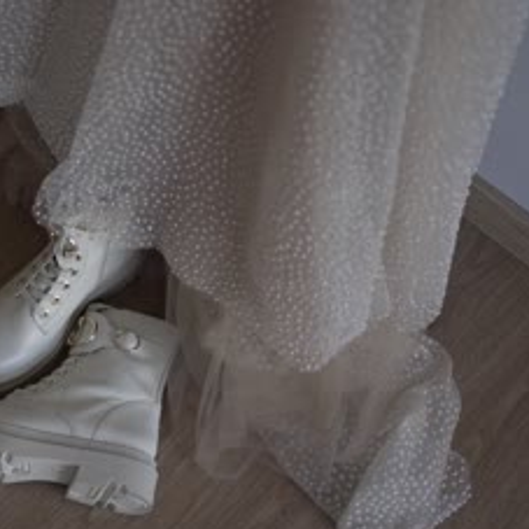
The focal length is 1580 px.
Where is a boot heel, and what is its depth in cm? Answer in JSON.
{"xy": [115, 485], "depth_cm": 161.7}
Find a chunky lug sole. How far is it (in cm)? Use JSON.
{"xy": [36, 460], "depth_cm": 163.9}
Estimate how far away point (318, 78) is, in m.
1.25
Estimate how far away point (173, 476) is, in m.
1.71
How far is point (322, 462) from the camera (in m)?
1.68
